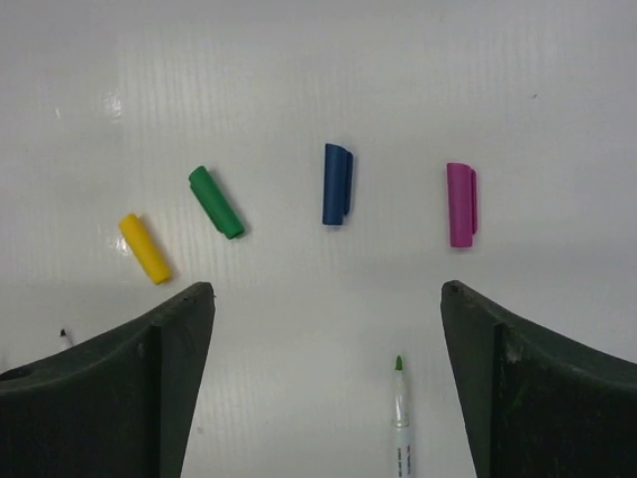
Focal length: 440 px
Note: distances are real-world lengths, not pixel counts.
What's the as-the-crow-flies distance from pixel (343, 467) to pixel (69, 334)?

About 0.18 m

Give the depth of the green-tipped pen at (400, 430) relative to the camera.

About 0.23 m

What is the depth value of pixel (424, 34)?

About 0.22 m

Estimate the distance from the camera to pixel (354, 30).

About 0.23 m

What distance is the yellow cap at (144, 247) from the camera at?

About 0.25 m

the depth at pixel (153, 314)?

About 0.11 m

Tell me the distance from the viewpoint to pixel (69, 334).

About 0.27 m

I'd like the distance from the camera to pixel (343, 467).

About 0.24 m

